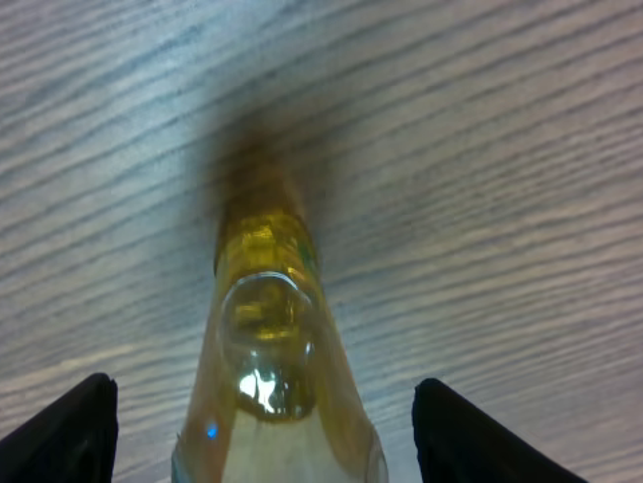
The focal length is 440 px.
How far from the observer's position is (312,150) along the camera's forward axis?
187mm

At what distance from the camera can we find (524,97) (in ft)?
0.632

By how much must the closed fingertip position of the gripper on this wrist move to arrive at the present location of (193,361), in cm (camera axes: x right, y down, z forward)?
(-5.5, 2.6, 11.8)

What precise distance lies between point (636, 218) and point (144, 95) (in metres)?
0.232

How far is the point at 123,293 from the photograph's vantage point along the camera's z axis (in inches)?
7.68

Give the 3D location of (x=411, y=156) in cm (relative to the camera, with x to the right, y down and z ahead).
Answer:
(3.9, -3.7, 19.4)

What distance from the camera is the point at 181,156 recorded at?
0.179 metres

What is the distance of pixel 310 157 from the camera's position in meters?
0.187

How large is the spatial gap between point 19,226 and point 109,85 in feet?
0.245

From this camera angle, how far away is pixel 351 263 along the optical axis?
0.678 ft

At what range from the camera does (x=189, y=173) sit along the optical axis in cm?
18.2

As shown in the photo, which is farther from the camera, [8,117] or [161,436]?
[161,436]

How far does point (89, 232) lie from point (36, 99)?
0.058m

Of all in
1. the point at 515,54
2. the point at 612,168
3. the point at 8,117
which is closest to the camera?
the point at 8,117

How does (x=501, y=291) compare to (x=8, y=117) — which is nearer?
(x=8, y=117)

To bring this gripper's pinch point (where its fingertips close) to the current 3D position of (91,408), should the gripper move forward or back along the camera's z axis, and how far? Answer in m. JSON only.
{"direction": "back", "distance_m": 0.017}

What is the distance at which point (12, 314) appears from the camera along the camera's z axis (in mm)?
190

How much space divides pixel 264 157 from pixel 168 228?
0.175 feet

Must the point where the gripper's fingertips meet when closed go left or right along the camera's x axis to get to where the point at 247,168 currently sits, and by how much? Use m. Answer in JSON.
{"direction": "left", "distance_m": 0.023}

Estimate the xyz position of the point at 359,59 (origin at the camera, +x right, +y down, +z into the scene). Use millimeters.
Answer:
(15, -74, 177)

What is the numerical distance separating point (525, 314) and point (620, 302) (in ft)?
0.164

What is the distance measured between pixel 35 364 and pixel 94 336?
3.4 cm

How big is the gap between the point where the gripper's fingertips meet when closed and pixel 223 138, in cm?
11.9

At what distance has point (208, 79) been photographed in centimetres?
17.1

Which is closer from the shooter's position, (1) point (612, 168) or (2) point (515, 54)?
(2) point (515, 54)

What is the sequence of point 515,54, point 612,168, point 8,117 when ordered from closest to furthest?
point 8,117
point 515,54
point 612,168

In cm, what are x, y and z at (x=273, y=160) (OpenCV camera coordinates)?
(-2.1, -3.5, 18.5)
